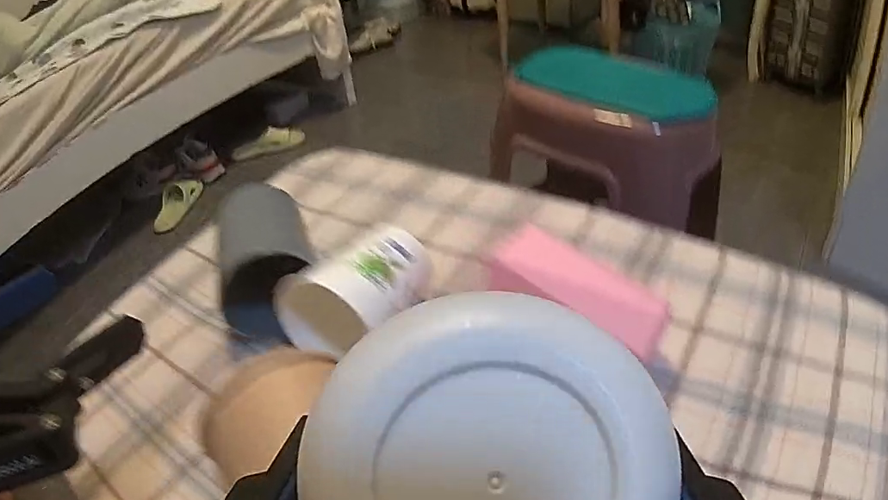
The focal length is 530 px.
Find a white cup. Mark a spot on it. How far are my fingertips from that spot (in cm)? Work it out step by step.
Where the fingertips would meet: pixel (491, 432), depth: about 12.9 cm
White cup: pixel (350, 292), depth: about 27.8 cm
Ahead = object depth - fingertip depth = 27.8 - 12.9 = 14.9 cm
Right of the fingertips: about -7.4 cm
Down from the fingertips: about -3.3 cm
Straight-line distance = sqrt(ahead^2 + right^2 + down^2) = sqrt(14.9^2 + (-7.4)^2 + (-3.3)^2) = 17.0 cm
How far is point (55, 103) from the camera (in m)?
0.96
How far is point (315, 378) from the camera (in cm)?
21.6
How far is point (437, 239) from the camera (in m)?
0.41
